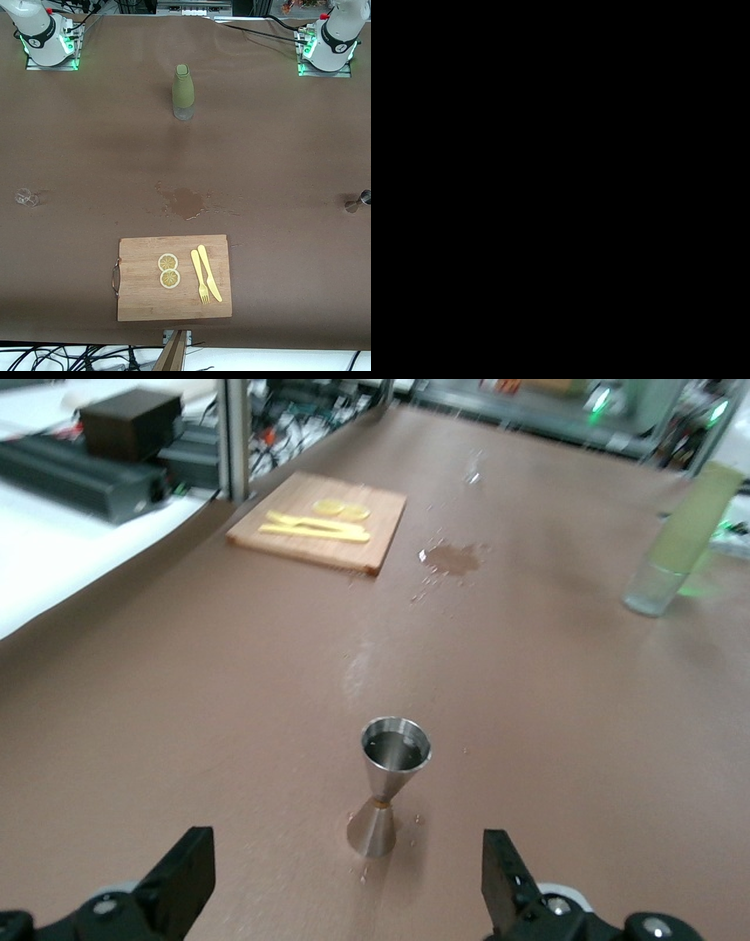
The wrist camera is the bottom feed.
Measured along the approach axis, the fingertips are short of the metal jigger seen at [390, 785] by 13.9 centimetres.
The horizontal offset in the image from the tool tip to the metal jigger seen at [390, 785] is 1.8 centimetres right.
